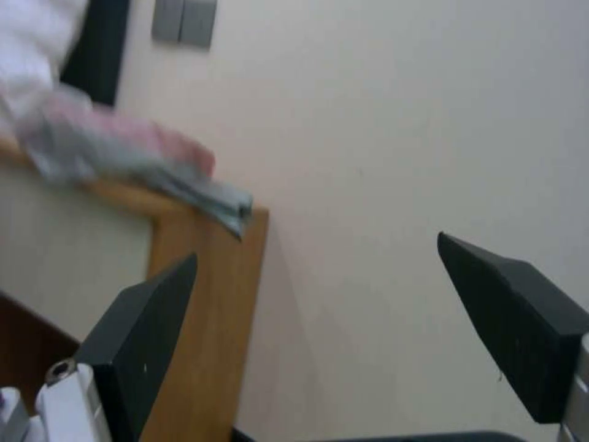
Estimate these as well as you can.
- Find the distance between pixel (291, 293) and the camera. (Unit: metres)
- Around 0.646 m.
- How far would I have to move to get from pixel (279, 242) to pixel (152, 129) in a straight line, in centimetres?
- Around 34.0 cm.
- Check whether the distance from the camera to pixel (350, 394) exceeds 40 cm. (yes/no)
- Yes.
